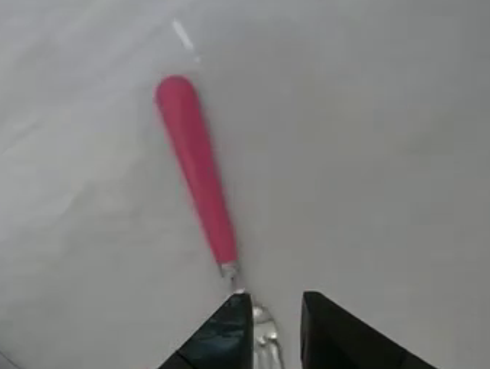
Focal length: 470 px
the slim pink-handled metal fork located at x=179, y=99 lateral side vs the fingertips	left
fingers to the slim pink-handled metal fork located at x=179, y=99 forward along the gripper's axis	0.135 meters
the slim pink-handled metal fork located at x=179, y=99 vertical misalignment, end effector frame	0.040 meters up
